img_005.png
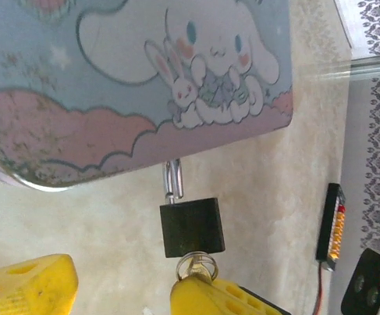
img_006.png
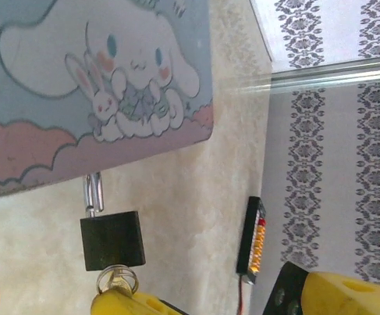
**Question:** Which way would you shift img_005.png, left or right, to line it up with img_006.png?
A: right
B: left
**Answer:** B

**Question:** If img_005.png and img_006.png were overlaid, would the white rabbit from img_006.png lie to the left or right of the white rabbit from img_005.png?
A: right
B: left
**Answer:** B

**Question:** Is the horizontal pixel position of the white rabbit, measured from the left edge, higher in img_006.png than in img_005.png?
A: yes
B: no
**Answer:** B

